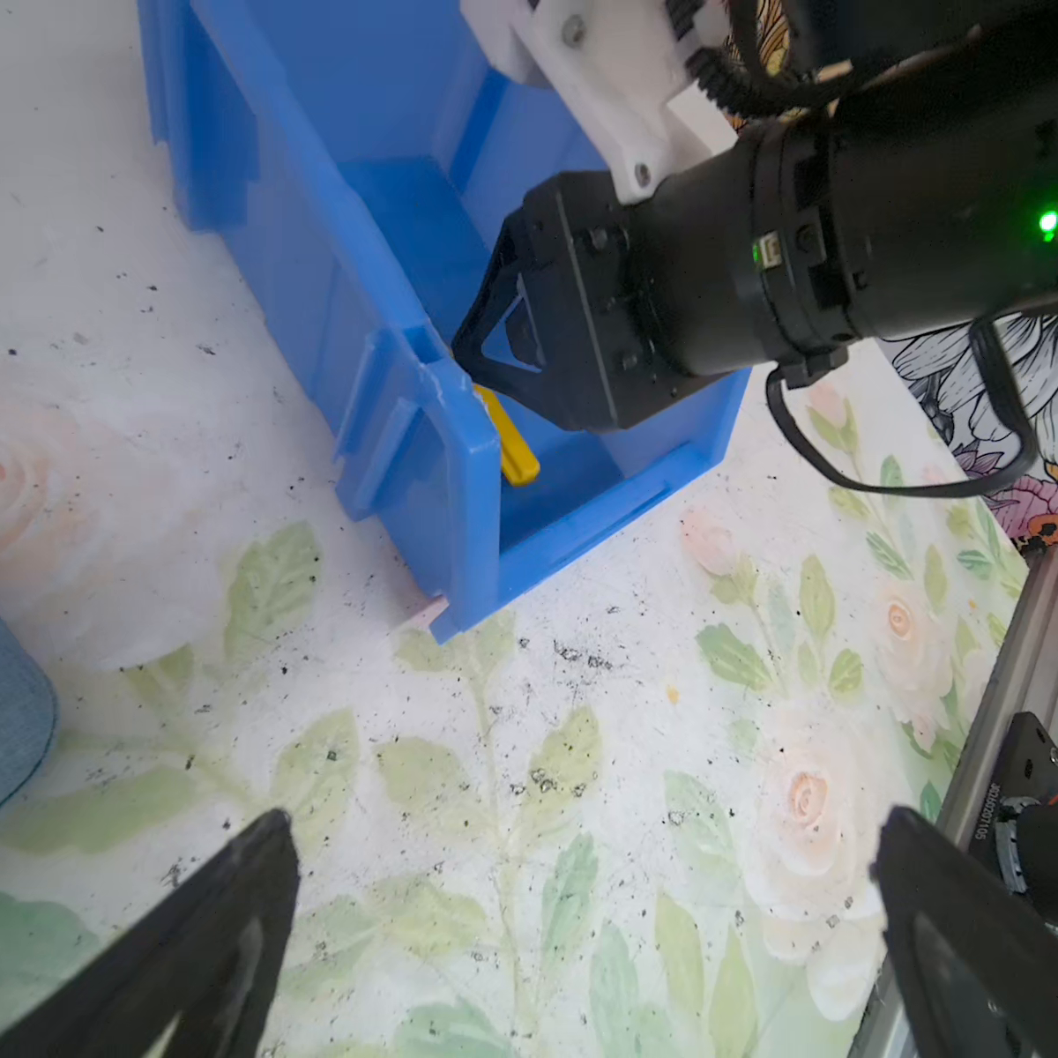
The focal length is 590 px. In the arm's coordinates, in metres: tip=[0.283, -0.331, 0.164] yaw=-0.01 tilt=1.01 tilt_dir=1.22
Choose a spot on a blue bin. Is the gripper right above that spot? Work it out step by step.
Blue bin: at (391, 163)
Going straight down, the gripper lands at: (387, 842)
Gap right in the image ≈ -0.043 m
Gap up in the image ≈ 0.305 m
Image right, in the arm's axes = (cos(yaw), sin(yaw)) = (cos(-0.01), sin(-0.01)) = (1.000, -0.010)
Image up, in the arm's axes = (-sin(yaw), cos(yaw)) = (0.010, 1.000)
Move = gap right · image right + gap up · image up = -0.043 · (1.000, -0.010) + 0.305 · (0.010, 1.000) = (-0.040, 0.305) m
Target = tip + move = (0.283, -0.331) + (-0.040, 0.305) = (0.243, -0.026) m
Length of the move = √((-0.040)² + 0.305²) = 0.308 m
Lined up (within 0.02 m)? 0.308 ≥ 0.02, so no
